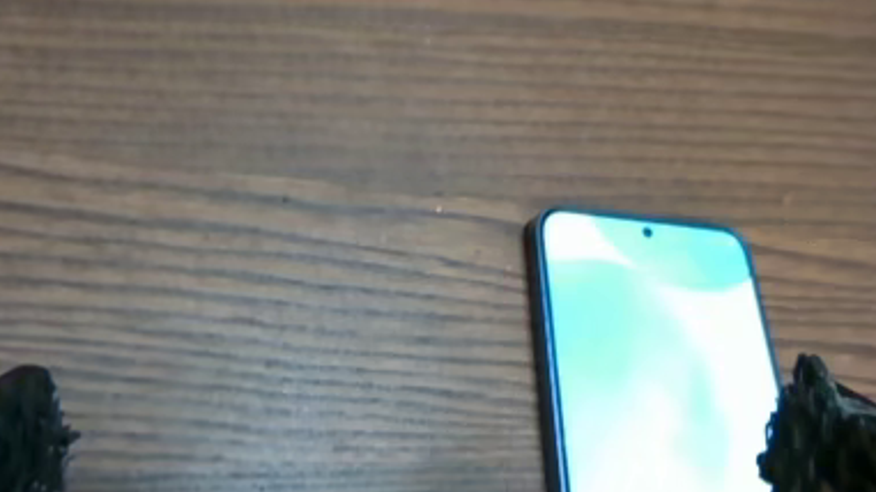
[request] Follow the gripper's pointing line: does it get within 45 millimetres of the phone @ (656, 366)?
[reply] No.
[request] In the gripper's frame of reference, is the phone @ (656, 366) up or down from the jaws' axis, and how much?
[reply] Down 75 millimetres.
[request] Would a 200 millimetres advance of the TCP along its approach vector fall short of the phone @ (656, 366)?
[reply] No.
